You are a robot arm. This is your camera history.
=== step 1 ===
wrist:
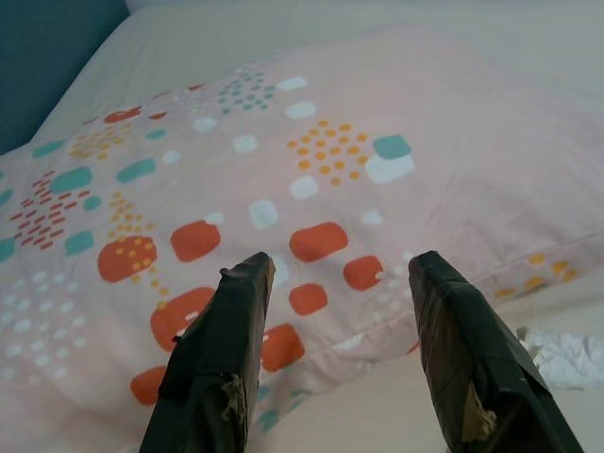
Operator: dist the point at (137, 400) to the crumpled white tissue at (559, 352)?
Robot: roughly 0.314m
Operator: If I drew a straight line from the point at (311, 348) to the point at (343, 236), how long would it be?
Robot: roughly 0.072m
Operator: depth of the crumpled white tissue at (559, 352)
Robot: roughly 0.305m
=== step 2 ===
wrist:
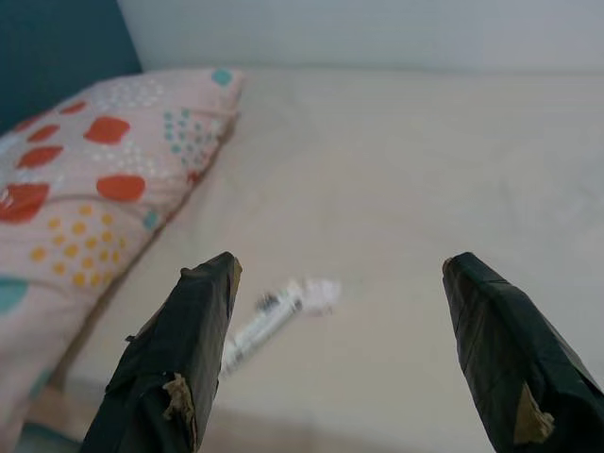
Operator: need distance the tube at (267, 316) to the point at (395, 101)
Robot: roughly 0.575m
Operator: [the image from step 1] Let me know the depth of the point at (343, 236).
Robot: roughly 0.240m
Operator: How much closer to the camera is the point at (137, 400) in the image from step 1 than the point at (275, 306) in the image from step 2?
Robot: 0.254m
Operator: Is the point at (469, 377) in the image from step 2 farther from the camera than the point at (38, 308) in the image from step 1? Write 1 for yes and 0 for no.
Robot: 0
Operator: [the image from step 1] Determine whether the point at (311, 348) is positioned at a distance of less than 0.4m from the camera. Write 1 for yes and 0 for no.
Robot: 1
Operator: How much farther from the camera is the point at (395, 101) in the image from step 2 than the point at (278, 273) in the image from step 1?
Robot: 0.589m
